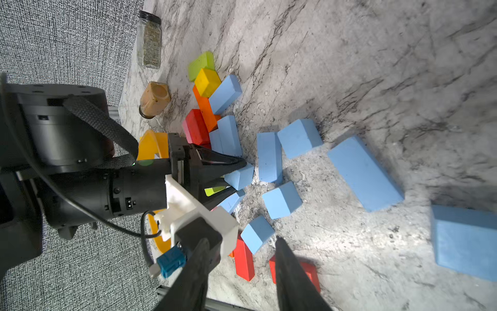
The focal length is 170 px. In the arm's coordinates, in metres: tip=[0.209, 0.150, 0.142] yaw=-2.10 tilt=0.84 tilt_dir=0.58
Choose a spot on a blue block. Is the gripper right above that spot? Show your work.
Blue block: at (378, 193)
Where the gripper would land: (329, 190)
Error right in the image ≈ 0.044 m
Error up in the image ≈ 0.012 m
Image right, in the arm's axes = (cos(yaw), sin(yaw)) = (cos(-2.10), sin(-2.10)) = (-0.505, -0.863)
Image up, in the arm's axes = (-sin(yaw), cos(yaw)) = (0.863, -0.505)
Move = error right × image right + error up × image up = 0.044 × (-0.505, -0.863) + 0.012 × (0.863, -0.505) = (-0.012, -0.044) m
New position = tip + move = (0.209, 0.150) + (-0.012, -0.044) = (0.197, 0.106) m
Length of the move = √((-0.012)² + (-0.044)²) = 0.046 m
Lined up (within 0.02 m)? 0.046 ≥ 0.02, so no
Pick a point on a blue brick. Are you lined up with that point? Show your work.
Blue brick: at (257, 231)
Where the gripper would land: (329, 190)
Error right in the image ≈ -0.080 m
Error up in the image ≈ -0.070 m
Image right, in the arm's axes = (cos(yaw), sin(yaw)) = (cos(-2.10), sin(-2.10)) = (-0.505, -0.863)
Image up, in the arm's axes = (-sin(yaw), cos(yaw)) = (0.863, -0.505)
Move = error right × image right + error up × image up = -0.080 × (-0.505, -0.863) + (-0.070) × (0.863, -0.505) = (-0.020, 0.104) m
New position = tip + move = (0.209, 0.150) + (-0.020, 0.104) = (0.189, 0.254) m
Length of the move = √((-0.020)² + 0.104²) = 0.106 m
Lined up (within 0.02 m)? 0.106 ≥ 0.02, so no
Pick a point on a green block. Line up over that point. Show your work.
Green block: at (204, 62)
Where the gripper would land: (329, 190)
Error right in the image ≈ -0.205 m
Error up in the image ≈ 0.164 m
Image right, in the arm's axes = (cos(yaw), sin(yaw)) = (cos(-2.10), sin(-2.10)) = (-0.505, -0.863)
Image up, in the arm's axes = (-sin(yaw), cos(yaw)) = (0.863, -0.505)
Move = error right × image right + error up × image up = -0.205 × (-0.505, -0.863) + 0.164 × (0.863, -0.505) = (0.245, 0.094) m
New position = tip + move = (0.209, 0.150) + (0.245, 0.094) = (0.454, 0.244) m
Length of the move = √(0.245² + 0.094²) = 0.262 m
Lined up before the move (within 0.02 m)? 0.262 ≥ 0.02, so no
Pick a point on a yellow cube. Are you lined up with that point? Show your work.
Yellow cube: at (207, 81)
Where the gripper would land: (329, 190)
Error right in the image ≈ -0.176 m
Error up in the image ≈ 0.127 m
Image right, in the arm's axes = (cos(yaw), sin(yaw)) = (cos(-2.10), sin(-2.10)) = (-0.505, -0.863)
Image up, in the arm's axes = (-sin(yaw), cos(yaw)) = (0.863, -0.505)
Move = error right × image right + error up × image up = -0.176 × (-0.505, -0.863) + 0.127 × (0.863, -0.505) = (0.198, 0.088) m
New position = tip + move = (0.209, 0.150) + (0.198, 0.088) = (0.407, 0.238) m
Length of the move = √(0.198² + 0.088²) = 0.217 m
Lined up (within 0.02 m)? 0.217 ≥ 0.02, so no
